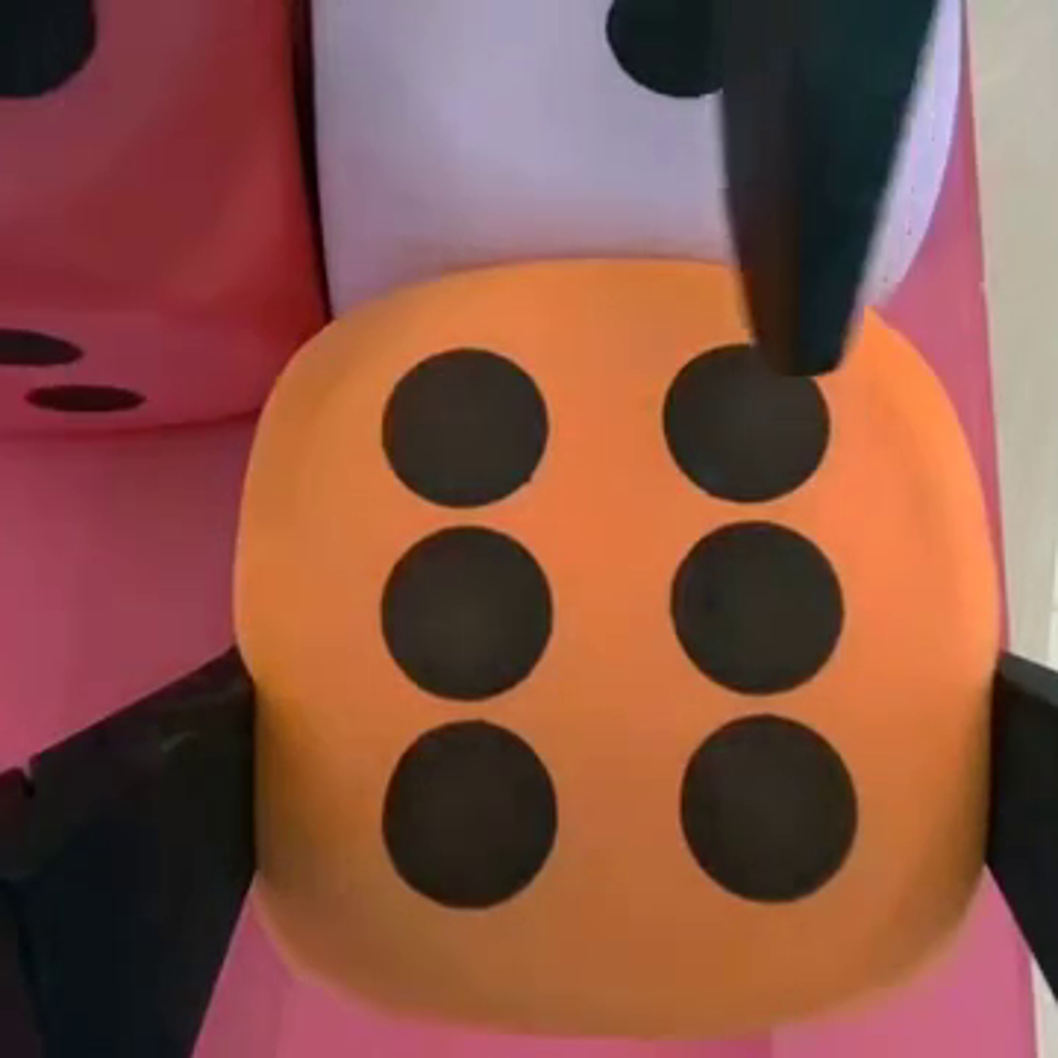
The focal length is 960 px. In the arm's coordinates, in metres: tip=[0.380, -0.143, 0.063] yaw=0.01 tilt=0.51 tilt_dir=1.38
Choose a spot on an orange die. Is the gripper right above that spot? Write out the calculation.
Orange die: pixel (606, 589)
Spot straight below the gripper: (622, 686)
Gap right in the image ≈ -0.003 m
Gap up in the image ≈ 0.010 m
Image right, in the arm's axes = (cos(yaw), sin(yaw)) = (cos(0.01), sin(0.01)) = (1.000, 0.010)
Image up, in the arm's axes = (-sin(yaw), cos(yaw)) = (-0.010, 1.000)
Move = gap right · image right + gap up · image up = -0.003 · (1.000, 0.010) + 0.010 · (-0.010, 1.000) = (-0.003, 0.010) m
Goal = tip + move = (0.380, -0.143) + (-0.003, 0.010) = (0.377, -0.133) m
Distance to move = √((-0.003)² + 0.010²) = 0.010 m
Lined up (within 0.02 m)? 0.010 < 0.02, so yes
